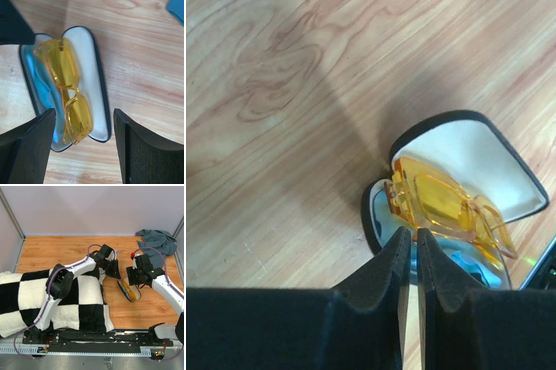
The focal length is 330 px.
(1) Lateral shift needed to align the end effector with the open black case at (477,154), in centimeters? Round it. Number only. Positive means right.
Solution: 4
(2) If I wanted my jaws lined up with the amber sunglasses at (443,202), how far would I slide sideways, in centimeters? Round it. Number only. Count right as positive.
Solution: 2
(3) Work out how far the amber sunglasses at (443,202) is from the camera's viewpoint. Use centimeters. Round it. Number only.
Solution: 20
